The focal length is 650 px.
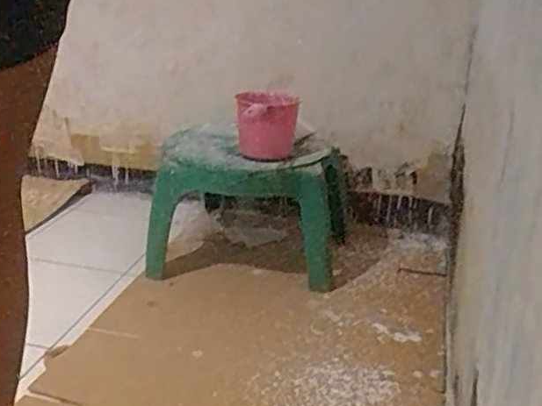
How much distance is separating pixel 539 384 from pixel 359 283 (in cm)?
90.0

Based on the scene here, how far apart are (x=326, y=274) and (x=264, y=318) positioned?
0.16m

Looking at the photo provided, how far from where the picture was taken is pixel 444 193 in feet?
4.97

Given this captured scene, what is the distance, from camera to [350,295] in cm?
128.4

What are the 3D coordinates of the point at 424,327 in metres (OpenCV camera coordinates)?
(0.285, 0.231, 1.222)

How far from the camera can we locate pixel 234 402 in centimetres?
101.0

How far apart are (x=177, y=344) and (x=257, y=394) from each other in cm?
20.1

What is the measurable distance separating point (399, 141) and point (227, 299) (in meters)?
0.57

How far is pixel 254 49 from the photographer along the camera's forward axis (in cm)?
156.3

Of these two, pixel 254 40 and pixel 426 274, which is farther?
pixel 254 40

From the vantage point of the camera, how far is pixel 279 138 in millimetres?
1304

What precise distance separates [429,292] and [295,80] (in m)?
0.59

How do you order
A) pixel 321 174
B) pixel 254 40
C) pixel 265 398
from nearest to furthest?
pixel 265 398 < pixel 321 174 < pixel 254 40

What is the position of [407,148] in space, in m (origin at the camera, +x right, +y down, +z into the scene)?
(0.319, -0.128, 1.545)

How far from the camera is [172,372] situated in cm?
108.9

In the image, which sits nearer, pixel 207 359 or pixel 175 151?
pixel 207 359

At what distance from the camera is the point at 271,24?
154.4 centimetres

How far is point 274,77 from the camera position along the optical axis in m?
1.55

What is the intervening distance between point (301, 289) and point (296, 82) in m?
0.51

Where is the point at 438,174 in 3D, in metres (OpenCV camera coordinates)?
(0.391, -0.066, 1.542)

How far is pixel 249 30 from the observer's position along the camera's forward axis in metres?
1.56

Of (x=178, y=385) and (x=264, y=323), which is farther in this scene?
(x=264, y=323)

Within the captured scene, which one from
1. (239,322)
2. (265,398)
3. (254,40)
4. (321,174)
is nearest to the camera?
(265,398)
